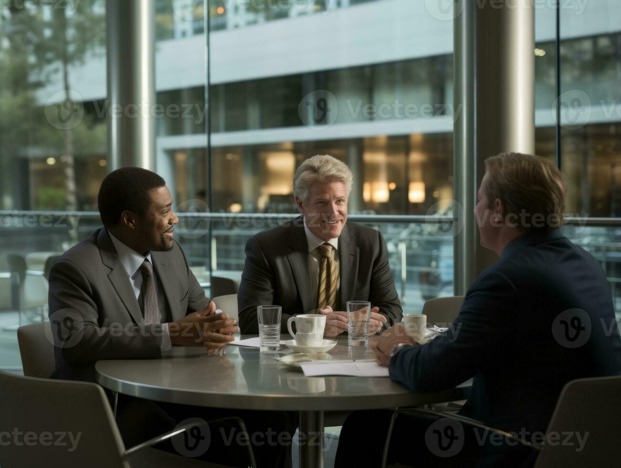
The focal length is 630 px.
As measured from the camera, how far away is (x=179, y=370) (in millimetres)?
1772

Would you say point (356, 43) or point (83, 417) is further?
point (356, 43)

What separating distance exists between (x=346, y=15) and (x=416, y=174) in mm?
1985

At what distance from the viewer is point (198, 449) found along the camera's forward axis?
2072 millimetres

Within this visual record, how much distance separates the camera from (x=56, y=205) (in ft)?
22.6

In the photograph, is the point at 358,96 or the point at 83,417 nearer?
the point at 83,417

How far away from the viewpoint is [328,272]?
2650 mm

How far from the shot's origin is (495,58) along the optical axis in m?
3.75

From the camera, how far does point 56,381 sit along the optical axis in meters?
1.44

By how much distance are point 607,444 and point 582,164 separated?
16.7 feet

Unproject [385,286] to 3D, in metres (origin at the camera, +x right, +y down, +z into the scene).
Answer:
(0.32, 0.23, 2.72)

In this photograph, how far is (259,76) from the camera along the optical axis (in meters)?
7.92

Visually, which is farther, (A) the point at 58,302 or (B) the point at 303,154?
(B) the point at 303,154

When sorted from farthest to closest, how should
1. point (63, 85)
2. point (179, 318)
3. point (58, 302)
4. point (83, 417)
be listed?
point (63, 85) → point (179, 318) → point (58, 302) → point (83, 417)

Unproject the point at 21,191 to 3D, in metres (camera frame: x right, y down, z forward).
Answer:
(-3.01, -0.45, 6.57)

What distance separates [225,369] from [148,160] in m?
3.31

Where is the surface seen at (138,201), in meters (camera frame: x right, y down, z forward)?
(-0.59, -0.11, 2.17)

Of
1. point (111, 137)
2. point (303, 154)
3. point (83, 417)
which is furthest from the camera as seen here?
point (303, 154)

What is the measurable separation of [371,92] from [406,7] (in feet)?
3.43

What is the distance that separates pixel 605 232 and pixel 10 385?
3904 millimetres

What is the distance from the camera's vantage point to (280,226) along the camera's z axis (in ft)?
9.07

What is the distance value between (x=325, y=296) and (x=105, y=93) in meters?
5.18

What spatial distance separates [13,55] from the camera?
630 cm
